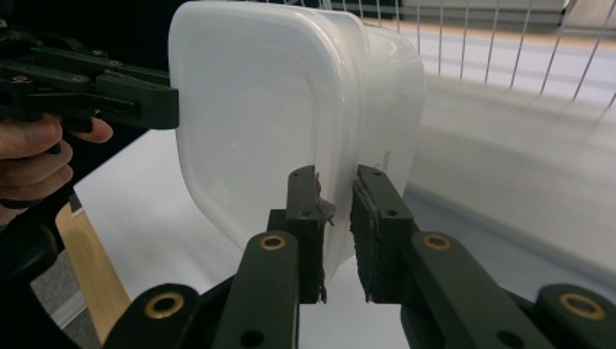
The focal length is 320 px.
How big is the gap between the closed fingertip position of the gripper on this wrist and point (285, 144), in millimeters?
34

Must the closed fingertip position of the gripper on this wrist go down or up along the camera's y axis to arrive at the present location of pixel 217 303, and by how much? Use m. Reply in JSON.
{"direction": "down", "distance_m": 0.017}

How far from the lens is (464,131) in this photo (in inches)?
11.65

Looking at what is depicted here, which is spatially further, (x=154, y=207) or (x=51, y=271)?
(x=51, y=271)

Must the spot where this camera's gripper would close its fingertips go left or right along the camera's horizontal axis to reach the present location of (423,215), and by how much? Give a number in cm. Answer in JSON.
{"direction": "right", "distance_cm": 9.0}

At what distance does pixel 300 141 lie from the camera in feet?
0.40

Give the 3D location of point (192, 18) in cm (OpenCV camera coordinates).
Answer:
(-5.8, -7.9, 15.9)

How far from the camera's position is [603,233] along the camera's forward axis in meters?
0.21

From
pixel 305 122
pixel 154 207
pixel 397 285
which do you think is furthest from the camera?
pixel 154 207

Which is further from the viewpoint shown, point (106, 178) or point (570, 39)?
point (106, 178)

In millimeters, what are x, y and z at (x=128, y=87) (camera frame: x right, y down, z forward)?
(-95, -46, 167)

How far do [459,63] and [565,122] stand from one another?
0.14 metres

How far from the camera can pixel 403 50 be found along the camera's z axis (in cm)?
13.3

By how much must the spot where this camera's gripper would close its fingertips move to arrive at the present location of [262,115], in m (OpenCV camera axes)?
(-0.029, -0.033, 0.031)

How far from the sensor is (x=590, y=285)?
0.20 m

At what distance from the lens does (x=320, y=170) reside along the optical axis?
0.360ft

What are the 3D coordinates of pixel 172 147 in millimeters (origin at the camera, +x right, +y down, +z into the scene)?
(-190, -37, 443)

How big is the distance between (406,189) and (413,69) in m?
0.17

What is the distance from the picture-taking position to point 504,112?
0.973ft

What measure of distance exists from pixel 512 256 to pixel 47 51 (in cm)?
33.4

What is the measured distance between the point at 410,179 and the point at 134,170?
36.3 cm

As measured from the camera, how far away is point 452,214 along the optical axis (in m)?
0.26

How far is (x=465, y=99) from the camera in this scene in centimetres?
32.2

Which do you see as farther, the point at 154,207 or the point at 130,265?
the point at 154,207

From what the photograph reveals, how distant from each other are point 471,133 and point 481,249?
0.368 feet

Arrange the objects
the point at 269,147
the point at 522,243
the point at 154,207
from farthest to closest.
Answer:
the point at 154,207 > the point at 522,243 > the point at 269,147

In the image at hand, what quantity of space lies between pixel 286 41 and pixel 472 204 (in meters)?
0.21
